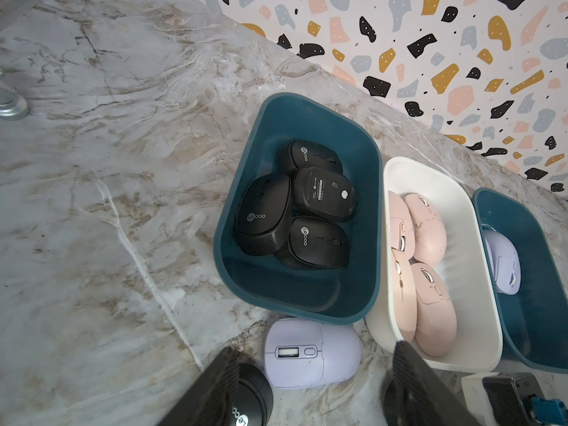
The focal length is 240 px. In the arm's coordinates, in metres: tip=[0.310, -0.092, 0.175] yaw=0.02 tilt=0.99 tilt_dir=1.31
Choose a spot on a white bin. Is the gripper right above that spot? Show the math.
White bin: at (469, 265)
Where the gripper would land: (244, 353)
Gap right in the image ~ 0.288 m
Gap up in the image ~ 0.101 m
Image right, in the arm's axes = (cos(yaw), sin(yaw)) = (cos(0.02), sin(0.02)) = (1.000, 0.020)
Image up, in the arm's axes = (-sin(yaw), cos(yaw)) = (-0.020, 1.000)
Move = gap right * image right + gap up * image up = 0.288 * (1.000, 0.020) + 0.101 * (-0.020, 1.000) = (0.286, 0.107) m
Goal = tip + move = (0.310, -0.092) + (0.286, 0.107) = (0.596, 0.015) m
Distance to move = sqrt(0.286**2 + 0.107**2) = 0.305 m
Lined up (within 0.02 m)? 0.305 >= 0.02, so no
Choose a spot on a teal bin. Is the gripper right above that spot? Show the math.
Teal bin: at (325, 121)
Where the gripper would land: (244, 353)
Gap right in the image ~ 0.065 m
Gap up in the image ~ 0.259 m
Image right, in the arm's axes = (cos(yaw), sin(yaw)) = (cos(0.02), sin(0.02)) = (1.000, 0.020)
Image up, in the arm's axes = (-sin(yaw), cos(yaw)) = (-0.020, 1.000)
Move = gap right * image right + gap up * image up = 0.065 * (1.000, 0.020) + 0.259 * (-0.020, 1.000) = (0.060, 0.260) m
Goal = tip + move = (0.310, -0.092) + (0.060, 0.260) = (0.370, 0.168) m
Distance to move = sqrt(0.060**2 + 0.260**2) = 0.267 m
Lined up (within 0.02 m)? 0.267 >= 0.02, so no
